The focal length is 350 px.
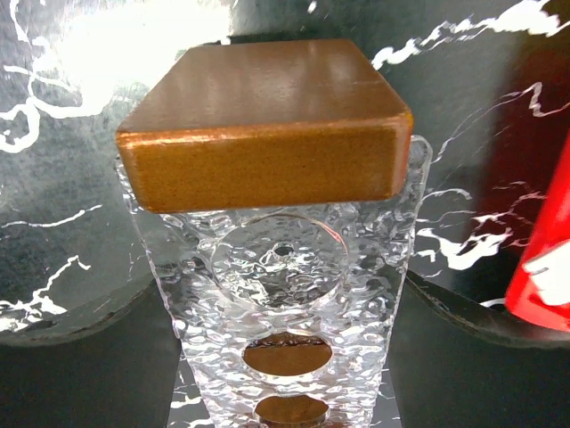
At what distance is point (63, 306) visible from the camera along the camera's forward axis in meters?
0.213

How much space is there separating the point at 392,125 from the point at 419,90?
4.25 inches

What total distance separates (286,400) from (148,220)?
91 mm

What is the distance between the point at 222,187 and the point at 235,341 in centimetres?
6.0

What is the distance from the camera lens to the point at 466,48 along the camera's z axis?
15.0 cm

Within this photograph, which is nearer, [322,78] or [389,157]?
[389,157]

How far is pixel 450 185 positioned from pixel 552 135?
5.5 cm

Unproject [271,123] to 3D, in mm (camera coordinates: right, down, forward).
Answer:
(-3, -18, 67)

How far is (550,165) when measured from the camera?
0.185 meters

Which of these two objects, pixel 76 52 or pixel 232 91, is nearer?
pixel 232 91

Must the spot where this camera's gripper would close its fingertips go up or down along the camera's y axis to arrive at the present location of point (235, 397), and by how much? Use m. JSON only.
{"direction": "down", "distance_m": 0.049}

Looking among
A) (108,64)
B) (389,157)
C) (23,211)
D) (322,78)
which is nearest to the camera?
(389,157)

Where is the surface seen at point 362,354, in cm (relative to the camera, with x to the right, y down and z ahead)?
(2.2, 4.1, 10.4)

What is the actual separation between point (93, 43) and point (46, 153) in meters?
0.057

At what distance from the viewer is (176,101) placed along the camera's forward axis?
81 mm

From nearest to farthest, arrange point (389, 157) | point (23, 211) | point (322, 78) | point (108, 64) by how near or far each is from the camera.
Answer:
point (389, 157)
point (322, 78)
point (108, 64)
point (23, 211)

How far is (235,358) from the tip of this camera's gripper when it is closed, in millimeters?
46

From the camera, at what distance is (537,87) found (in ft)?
0.530

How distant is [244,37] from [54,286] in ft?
0.580

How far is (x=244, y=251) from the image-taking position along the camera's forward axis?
90mm

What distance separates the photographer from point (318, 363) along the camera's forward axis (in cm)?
11.9

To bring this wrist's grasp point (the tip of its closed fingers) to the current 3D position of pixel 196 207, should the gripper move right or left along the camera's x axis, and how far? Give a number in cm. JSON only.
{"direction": "left", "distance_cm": 1.8}

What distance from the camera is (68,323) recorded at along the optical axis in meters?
0.082

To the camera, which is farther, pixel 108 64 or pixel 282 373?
pixel 108 64

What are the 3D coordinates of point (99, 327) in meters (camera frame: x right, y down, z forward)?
(-0.040, 0.023, 0.074)

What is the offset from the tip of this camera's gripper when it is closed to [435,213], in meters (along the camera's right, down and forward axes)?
(0.085, -0.022, 0.047)

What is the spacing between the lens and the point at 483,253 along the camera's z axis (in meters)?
0.216
